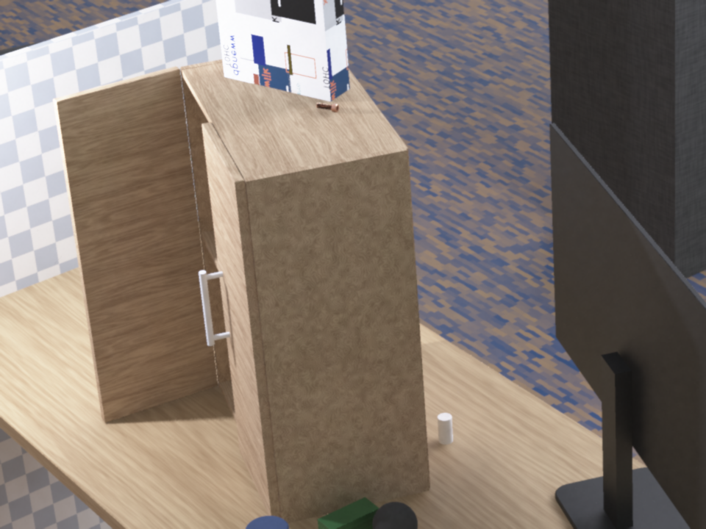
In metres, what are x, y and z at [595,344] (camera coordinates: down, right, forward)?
(0.117, 0.357, 3.204)

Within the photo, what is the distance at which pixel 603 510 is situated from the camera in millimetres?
3227

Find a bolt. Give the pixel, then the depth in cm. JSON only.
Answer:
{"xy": [329, 106], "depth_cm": 316.1}

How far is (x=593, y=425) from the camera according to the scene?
198.75 inches

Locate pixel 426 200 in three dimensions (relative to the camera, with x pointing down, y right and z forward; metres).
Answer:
(-0.180, 0.204, 6.082)

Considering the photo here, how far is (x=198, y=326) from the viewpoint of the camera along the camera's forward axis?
3552mm

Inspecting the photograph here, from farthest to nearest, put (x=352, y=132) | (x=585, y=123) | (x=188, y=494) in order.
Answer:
1. (x=585, y=123)
2. (x=188, y=494)
3. (x=352, y=132)

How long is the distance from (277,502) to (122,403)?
16.15 inches

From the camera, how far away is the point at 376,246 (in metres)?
3.095

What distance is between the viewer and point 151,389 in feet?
11.683

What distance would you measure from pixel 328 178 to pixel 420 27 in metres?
4.182

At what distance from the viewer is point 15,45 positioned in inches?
285.66

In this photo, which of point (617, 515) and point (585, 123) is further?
point (585, 123)

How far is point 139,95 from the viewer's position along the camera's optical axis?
3324 millimetres

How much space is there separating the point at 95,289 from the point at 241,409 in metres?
0.312

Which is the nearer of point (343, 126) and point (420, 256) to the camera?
point (343, 126)

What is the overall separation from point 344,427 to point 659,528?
1.588ft

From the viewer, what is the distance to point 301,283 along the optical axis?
3.088 metres
